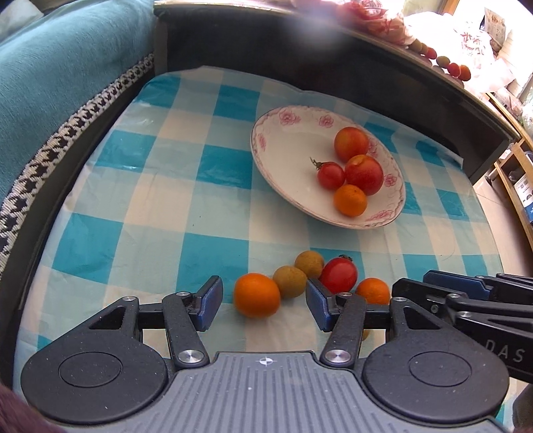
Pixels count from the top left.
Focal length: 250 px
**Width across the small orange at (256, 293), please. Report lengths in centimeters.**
I'd estimate 3.4 centimeters.

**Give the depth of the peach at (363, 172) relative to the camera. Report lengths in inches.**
I'd estimate 9.5 inches.

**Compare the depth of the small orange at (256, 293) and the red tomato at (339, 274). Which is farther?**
My answer is the red tomato.

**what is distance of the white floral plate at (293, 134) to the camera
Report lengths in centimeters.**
Around 29.3 centimeters.

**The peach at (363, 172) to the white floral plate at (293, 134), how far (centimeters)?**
approx 10.3 centimeters

